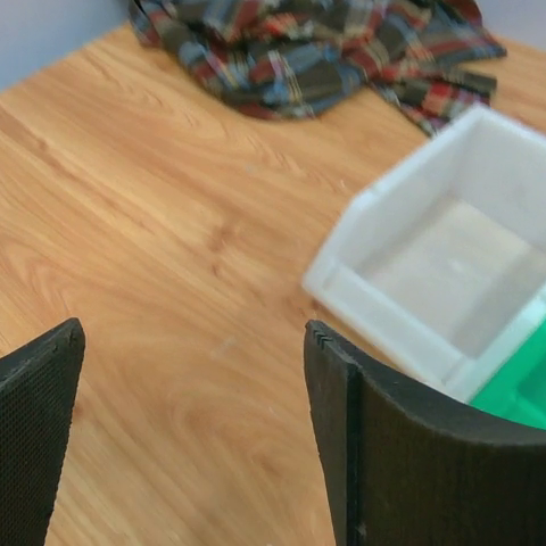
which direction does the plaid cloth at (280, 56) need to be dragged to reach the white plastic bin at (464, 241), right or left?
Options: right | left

right

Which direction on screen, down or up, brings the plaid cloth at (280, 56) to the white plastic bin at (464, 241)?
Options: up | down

down

